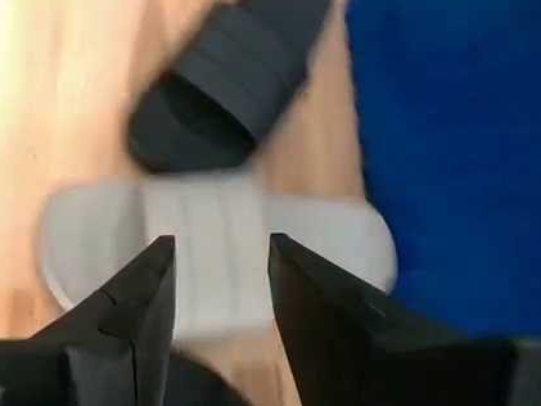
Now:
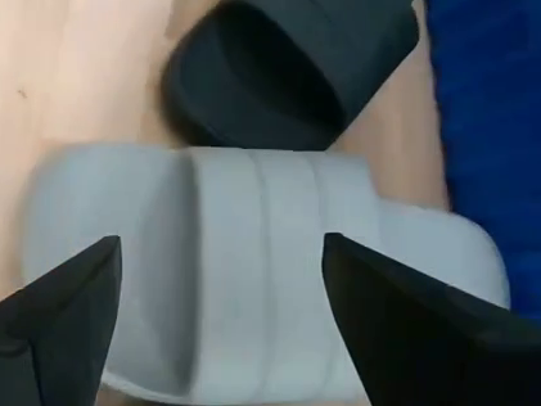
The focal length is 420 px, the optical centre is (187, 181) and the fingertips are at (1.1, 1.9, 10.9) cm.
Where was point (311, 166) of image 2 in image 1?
[219, 187]
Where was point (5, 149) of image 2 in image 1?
[24, 192]
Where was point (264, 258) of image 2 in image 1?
[189, 250]
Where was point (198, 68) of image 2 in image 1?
[147, 121]
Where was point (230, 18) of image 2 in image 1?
[170, 82]
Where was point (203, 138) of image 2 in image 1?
[156, 167]
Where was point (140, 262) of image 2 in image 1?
[116, 259]
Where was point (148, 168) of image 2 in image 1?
[113, 200]
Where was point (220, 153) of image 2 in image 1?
[159, 184]
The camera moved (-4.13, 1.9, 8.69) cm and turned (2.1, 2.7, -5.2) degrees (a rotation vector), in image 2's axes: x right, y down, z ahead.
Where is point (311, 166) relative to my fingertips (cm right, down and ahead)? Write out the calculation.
Match in image 1: (219, 187)
Lens distortion: small
With the camera's turn undone = (219, 187) rotated by (-2.1, -2.7, 5.2) degrees = (198, 204)
Parallax in x = 198 - 311 = -113 px
Pixels from centre = 198 - 187 = 11 px
Depth = (focal length * move right - pixels from centre * move ahead) / parallax = (420 * (-4.13) - 11 * 8.69) / (-113) = (-1734.6 - 95.59) / (-113) = -1830.19 / (-113) = 16.2 cm
Right of the camera = (x - centre x) * depth / focal length = (311 - 187) * 16.2 / 420 = 4.8 cm
Down from the camera = (y - centre y) * depth / focal length = (166 - 181) * 16.2 / 420 = -0.6 cm
From the fingertips = (right, down, depth) - fingertips = (4.8, -0.6, 16.2) - (1.1, 1.9, 10.9) = (3.7, -2.5, 5.3) cm
Between the fingers? no
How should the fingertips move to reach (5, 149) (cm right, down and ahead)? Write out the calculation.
Match in image 1: (24, 192)
Lens distortion: small
With the camera's turn undone = (24, 192) rotated by (-2.1, -2.7, 5.2) degrees = (0, 192)
Parallax in y = 192 - 149 = 43 px
Pixels from centre = 192 - 181 = 11 px
Depth = (focal length * move down - pixels from centre * move ahead) / parallax = (420 * 1.9 - 11 * 8.69) / 43 = (798 - 95.59) / 43 = 702.41 / 43 = 16.3 cm
Right of the camera = (x - centre x) * depth / focal length = (5 - 187) * 16.3 / 420 = -7.1 cm
Down from the camera = (y - centre y) * depth / focal length = (149 - 181) * 16.3 / 420 = -1.2 cm
From the fingertips = (right, down, depth) - fingertips = (-7.1, -1.2, 16.3) - (1.1, 1.9, 10.9) = (-8.2, -3.1, 5.4) cm
Between the fingers? no
